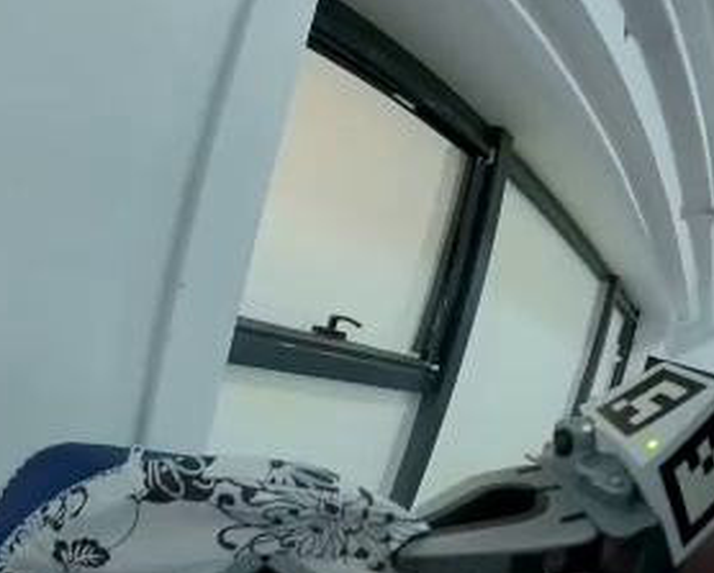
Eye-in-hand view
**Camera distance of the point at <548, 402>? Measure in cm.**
The depth is 209.7 centimetres.

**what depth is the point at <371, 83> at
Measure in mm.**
1030 millimetres.

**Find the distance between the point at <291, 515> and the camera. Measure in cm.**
Estimated at 16.3 centimetres.

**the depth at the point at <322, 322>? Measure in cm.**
Close to 107.4 centimetres.

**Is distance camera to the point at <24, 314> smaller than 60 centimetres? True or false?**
True

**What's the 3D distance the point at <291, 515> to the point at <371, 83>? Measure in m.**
Best guess: 1.087 metres.

